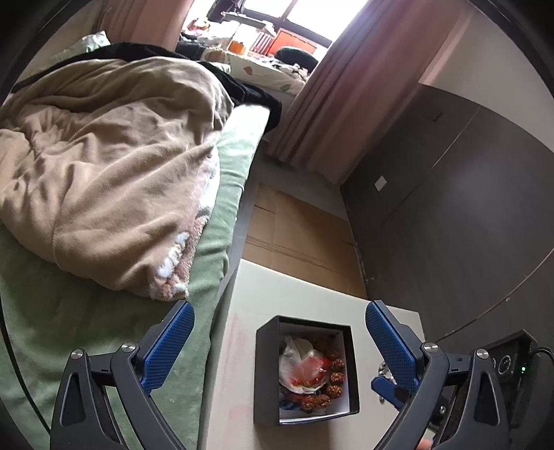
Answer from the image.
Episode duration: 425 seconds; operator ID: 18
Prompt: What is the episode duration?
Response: 425 seconds

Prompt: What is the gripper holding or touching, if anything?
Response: The gripper is open and is not holding anything.

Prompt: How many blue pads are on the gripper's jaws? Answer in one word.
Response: Two

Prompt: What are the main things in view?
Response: Bed, tan blanket, white table, black box, cardboard, pink curtains

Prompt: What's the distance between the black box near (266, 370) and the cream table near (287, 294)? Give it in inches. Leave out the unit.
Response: 5.1

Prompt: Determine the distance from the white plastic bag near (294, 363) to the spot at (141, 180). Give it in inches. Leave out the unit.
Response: 11.5

